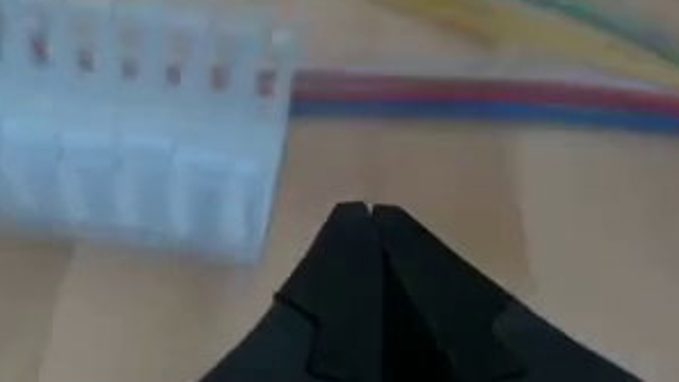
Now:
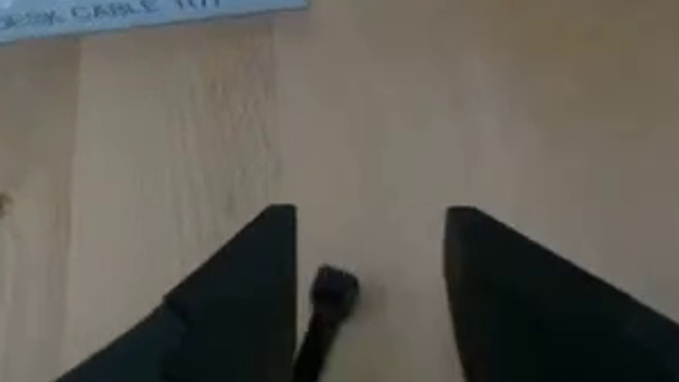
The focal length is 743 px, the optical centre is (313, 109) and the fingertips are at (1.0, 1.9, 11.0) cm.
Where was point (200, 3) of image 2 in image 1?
[178, 243]
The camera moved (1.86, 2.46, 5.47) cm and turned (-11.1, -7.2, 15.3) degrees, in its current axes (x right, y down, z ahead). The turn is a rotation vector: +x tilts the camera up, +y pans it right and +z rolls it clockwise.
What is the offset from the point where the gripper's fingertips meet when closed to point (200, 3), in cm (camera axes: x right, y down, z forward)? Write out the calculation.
Same point in image 1: (178, 243)
Lens distortion: small
Corrected for the turn = (178, 243) rotated by (11.1, 7.2, -15.3) degrees = (294, 116)
Parallax in y = 116 - 3 = 113 px
Pixels from centre = 116 - 109 = 7 px
Depth = (focal length × move down - pixels from centre × move ahead) / parallax = (743 × 2.46 - 7 × 5.47) / 113 = (1827.78 - 38.29) / 113 = 1789.49 / 113 = 15.8 cm
Right of the camera = (x - centre x) × depth / focal length = (200 - 313) × 15.8 / 743 = -2.4 cm
Down from the camera = (y - centre y) × depth / focal length = (3 - 109) × 15.8 / 743 = -2.3 cm
Offset = (right, down, depth) - fingertips = (-2.4, -2.3, 15.8) - (1.0, 1.9, 11.0) = (-3.4, -4.2, 4.8) cm
Between the fingers? no
